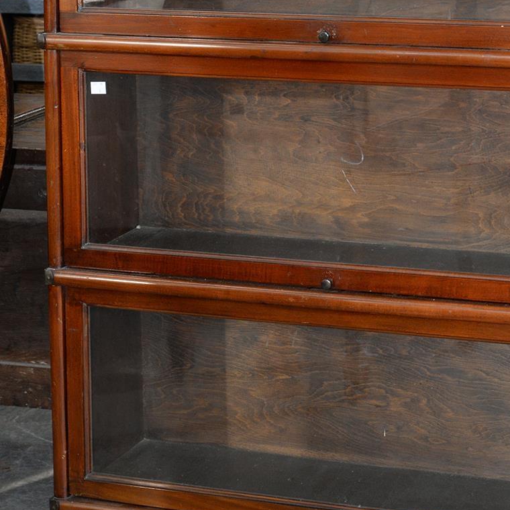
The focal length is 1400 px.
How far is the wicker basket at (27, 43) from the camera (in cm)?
548.0
